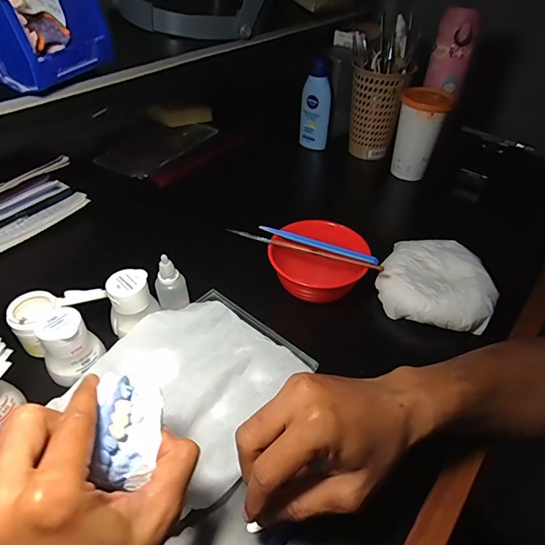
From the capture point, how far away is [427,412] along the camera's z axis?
0.272 m

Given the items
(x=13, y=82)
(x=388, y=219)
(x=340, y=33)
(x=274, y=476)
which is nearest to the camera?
(x=274, y=476)

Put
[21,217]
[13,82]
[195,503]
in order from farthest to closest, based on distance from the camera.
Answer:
[21,217] → [13,82] → [195,503]

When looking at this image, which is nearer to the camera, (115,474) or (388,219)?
(115,474)

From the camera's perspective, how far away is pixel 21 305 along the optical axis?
0.381 m

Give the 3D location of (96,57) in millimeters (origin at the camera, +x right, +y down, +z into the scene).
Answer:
(-182, -223, 425)

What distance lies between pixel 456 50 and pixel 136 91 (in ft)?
1.655

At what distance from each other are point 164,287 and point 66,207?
23.9 cm

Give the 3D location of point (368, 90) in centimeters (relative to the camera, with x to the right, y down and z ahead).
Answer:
(14.7, -27.9, 61.6)

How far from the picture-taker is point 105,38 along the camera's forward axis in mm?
420

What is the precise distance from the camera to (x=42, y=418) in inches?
8.44

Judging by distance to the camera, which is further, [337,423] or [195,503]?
[195,503]

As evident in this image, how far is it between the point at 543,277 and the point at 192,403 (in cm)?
83.9

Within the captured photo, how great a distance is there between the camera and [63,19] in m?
0.429

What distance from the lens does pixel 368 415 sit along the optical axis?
251 mm

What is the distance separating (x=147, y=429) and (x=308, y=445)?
9.9 cm

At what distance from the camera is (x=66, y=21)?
1.406 feet

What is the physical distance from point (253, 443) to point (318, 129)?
0.572 metres

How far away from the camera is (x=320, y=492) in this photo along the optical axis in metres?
0.254

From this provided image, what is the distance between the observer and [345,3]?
2.285ft

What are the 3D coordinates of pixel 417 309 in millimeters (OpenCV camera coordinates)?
(152, 38, 414)

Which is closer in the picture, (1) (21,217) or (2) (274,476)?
(2) (274,476)

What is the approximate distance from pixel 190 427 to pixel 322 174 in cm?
56.7
